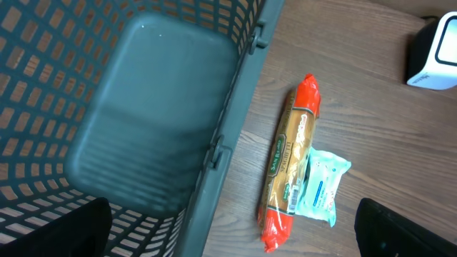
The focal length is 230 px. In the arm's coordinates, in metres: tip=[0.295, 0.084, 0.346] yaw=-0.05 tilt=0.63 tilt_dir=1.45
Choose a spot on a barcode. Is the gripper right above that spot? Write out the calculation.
Barcode: pixel (295, 190)
Spot straight below the gripper: (219, 179)
Offset right in the picture ≈ 0.129 m
Offset up in the picture ≈ -0.017 m
Picture right, in the arm's axes = (cos(yaw), sin(yaw)) = (cos(-0.05), sin(-0.05)) = (0.999, -0.050)
Picture up, in the arm's axes = (-sin(yaw), cos(yaw)) = (0.050, 0.999)
Move = offset right × picture right + offset up × picture up = 0.129 × (0.999, -0.050) + (-0.017) × (0.050, 0.999) = (0.128, -0.023) m
Target = tip + move = (0.295, 0.084) + (0.128, -0.023) = (0.423, 0.061) m
Distance to move = √(0.128² + (-0.023)²) = 0.130 m
Lined up (within 0.02 m)? 0.130 ≥ 0.02, so no
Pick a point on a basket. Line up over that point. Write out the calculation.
Basket: pixel (131, 73)
Spot straight below the gripper: (219, 179)
Offset right in the picture ≈ -0.172 m
Offset up in the picture ≈ 0.196 m
Picture right, in the arm's axes = (cos(yaw), sin(yaw)) = (cos(-0.05), sin(-0.05)) = (0.999, -0.050)
Picture up, in the arm's axes = (-sin(yaw), cos(yaw)) = (0.050, 0.999)
Move = offset right × picture right + offset up × picture up = -0.172 × (0.999, -0.050) + 0.196 × (0.050, 0.999) = (-0.162, 0.204) m
Target = tip + move = (0.295, 0.084) + (-0.162, 0.204) = (0.133, 0.288) m
Distance to move = √((-0.162)² + 0.204²) = 0.260 m
Lined up already (within 0.02 m)? 0.260 ≥ 0.02, so no
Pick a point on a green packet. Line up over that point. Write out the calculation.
Green packet: pixel (327, 166)
Spot straight below the gripper: (219, 179)
Offset right in the picture ≈ 0.197 m
Offset up in the picture ≈ 0.023 m
Picture right, in the arm's axes = (cos(yaw), sin(yaw)) = (cos(-0.05), sin(-0.05)) = (0.999, -0.050)
Picture up, in the arm's axes = (-sin(yaw), cos(yaw)) = (0.050, 0.999)
Move = offset right × picture right + offset up × picture up = 0.197 × (0.999, -0.050) + 0.023 × (0.050, 0.999) = (0.198, 0.013) m
Target = tip + move = (0.295, 0.084) + (0.198, 0.013) = (0.493, 0.097) m
Distance to move = √(0.198² + 0.013²) = 0.198 m
Lined up already (within 0.02 m)? 0.198 ≥ 0.02, so no
